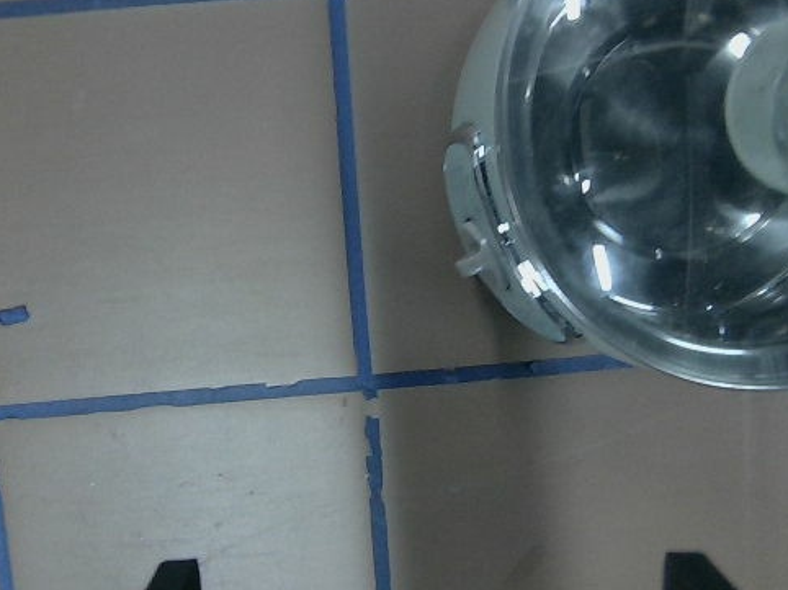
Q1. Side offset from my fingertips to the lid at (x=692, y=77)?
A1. right by 15.9 cm

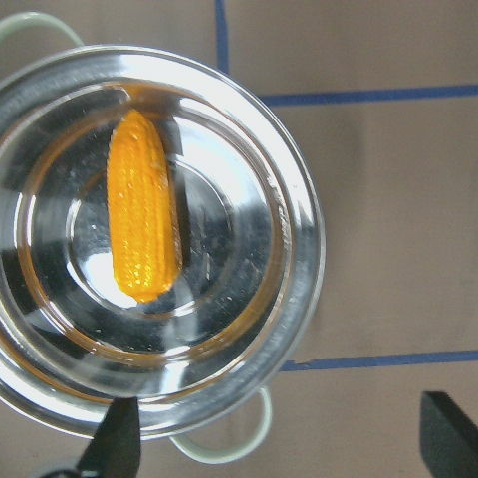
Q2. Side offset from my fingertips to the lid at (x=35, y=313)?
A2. left by 16.4 cm

